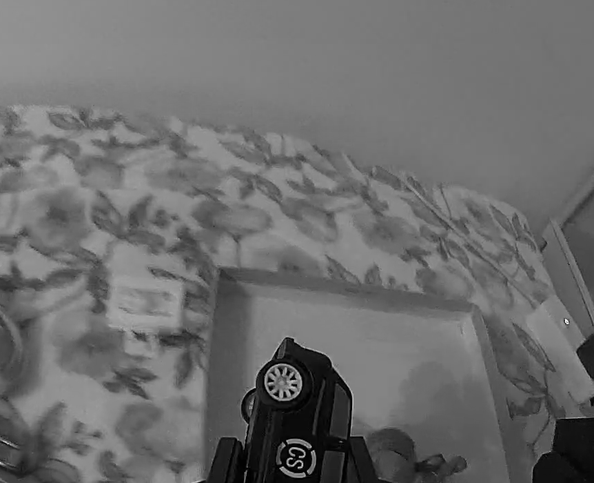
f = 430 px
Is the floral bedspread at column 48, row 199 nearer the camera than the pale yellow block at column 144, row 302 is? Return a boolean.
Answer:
False
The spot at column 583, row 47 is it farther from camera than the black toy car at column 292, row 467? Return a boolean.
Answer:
True
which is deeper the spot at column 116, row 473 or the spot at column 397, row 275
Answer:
The spot at column 397, row 275.
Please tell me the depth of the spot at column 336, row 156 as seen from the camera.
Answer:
50.6 cm.
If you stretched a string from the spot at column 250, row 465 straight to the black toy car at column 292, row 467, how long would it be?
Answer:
1.0 cm.
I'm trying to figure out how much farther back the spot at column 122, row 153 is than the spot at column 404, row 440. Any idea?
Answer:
17.6 cm.
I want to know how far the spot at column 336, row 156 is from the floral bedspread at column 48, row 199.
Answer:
32.2 cm.
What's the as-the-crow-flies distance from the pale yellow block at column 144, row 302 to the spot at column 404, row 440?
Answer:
19.6 cm.
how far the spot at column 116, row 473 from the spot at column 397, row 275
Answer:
29.6 cm.
